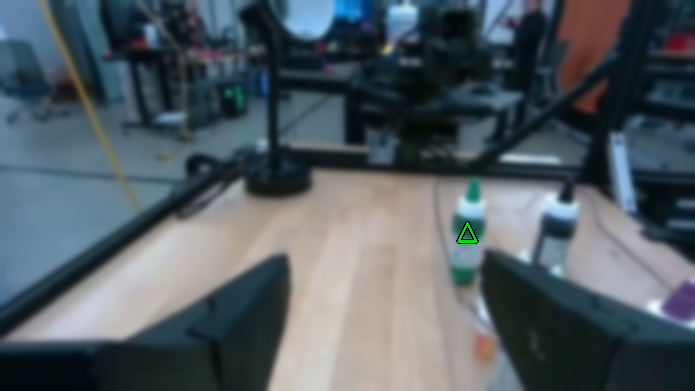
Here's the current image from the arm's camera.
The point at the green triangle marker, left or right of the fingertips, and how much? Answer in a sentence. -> Compared with the fingertips, the point at the green triangle marker sits off to the side by 113 millimetres right.
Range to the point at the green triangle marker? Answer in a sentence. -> Seen from the camera, the point at the green triangle marker lies at a depth of 371 millimetres.
